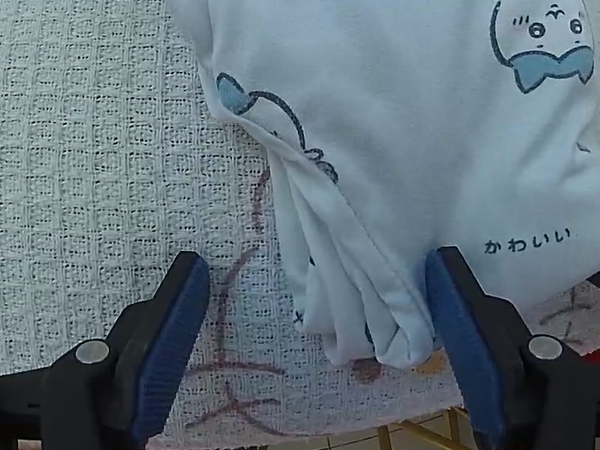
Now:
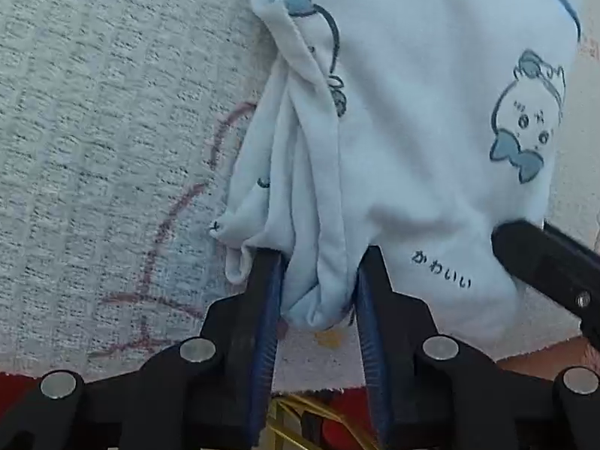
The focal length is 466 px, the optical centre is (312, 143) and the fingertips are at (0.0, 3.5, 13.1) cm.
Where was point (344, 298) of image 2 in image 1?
[428, 329]
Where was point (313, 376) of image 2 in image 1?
[419, 402]
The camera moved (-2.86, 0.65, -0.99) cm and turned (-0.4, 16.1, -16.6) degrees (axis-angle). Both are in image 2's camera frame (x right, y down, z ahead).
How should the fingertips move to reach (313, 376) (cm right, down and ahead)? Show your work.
In image 1: (419, 402)
Lens distortion: large, but it mostly cancels out here
Corrected for the turn = (419, 402) rotated by (0.4, -16.1, 16.6) degrees = (211, 398)
Shift in x = 211 - 313 = -102 px
Pixels from centre = 211 - 312 = -101 px
Depth = (focal length × move right - pixels from centre × move ahead) / shift = (466 × (-2.86) - (-101) × (-0.99)) / (-102) = (-1332.76 - 99.99) / (-102) = -1432.75 / (-102) = 14.0 cm
Right of the camera ≈ 0.0 cm
Down from the camera ≈ 7.7 cm
Offset = (right, down, depth) - fingertips = (0.0, 7.7, 14.0) - (0.0, 3.5, 13.1) = (0.0, 4.2, 0.9) cm
Would closing now pinch that exact spot? no
